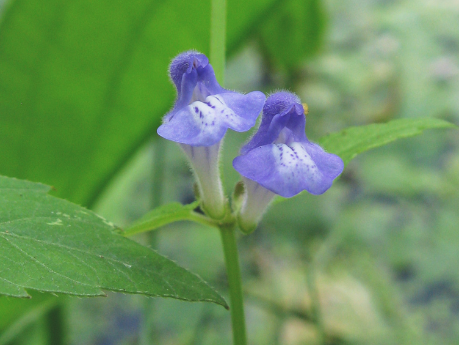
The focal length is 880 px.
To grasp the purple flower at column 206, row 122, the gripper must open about 1.2 cm.
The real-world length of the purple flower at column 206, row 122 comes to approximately 2.0 cm.
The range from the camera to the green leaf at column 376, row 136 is 11.6 cm.
